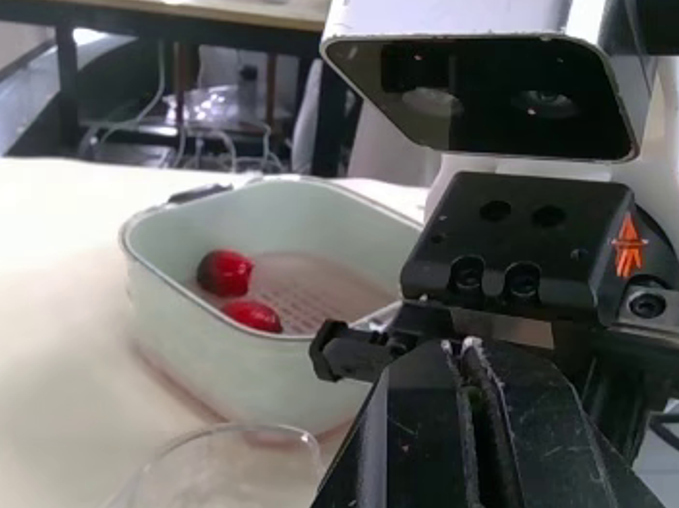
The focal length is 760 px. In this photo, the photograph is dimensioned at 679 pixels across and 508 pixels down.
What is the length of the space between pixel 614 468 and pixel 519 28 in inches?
2.17

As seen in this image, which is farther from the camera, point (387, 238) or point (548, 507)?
point (387, 238)

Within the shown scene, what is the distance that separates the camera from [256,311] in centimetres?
40.5

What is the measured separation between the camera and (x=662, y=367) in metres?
0.12

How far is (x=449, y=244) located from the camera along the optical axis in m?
0.14

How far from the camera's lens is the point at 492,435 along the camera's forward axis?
2.70 inches

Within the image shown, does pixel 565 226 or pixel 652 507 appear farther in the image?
pixel 565 226

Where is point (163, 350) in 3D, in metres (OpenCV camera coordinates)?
(-0.087, 0.049, 0.385)

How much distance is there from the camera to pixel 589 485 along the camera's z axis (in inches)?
2.40

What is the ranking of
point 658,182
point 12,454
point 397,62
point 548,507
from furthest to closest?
point 12,454
point 658,182
point 397,62
point 548,507

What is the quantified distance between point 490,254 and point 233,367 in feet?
0.78

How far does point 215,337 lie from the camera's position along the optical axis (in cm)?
34.9

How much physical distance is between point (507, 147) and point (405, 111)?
20mm

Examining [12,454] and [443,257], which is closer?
[443,257]

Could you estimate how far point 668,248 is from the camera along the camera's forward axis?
14.7 cm

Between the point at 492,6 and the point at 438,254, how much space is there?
0.05 m

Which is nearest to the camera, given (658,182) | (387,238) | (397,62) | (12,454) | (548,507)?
(548,507)

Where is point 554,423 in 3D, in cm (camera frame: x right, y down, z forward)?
(2.0, 1.5, 6.7)

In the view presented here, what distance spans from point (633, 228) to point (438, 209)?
0.04 meters

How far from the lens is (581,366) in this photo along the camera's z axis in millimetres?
124

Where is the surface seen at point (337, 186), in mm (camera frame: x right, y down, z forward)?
(0, -42, 487)

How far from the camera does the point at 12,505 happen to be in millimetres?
327
